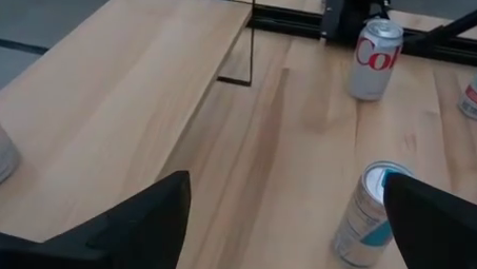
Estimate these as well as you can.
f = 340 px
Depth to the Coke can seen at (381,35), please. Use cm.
49.6 cm

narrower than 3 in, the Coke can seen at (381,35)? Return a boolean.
true

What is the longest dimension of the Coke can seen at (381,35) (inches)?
5.1 in

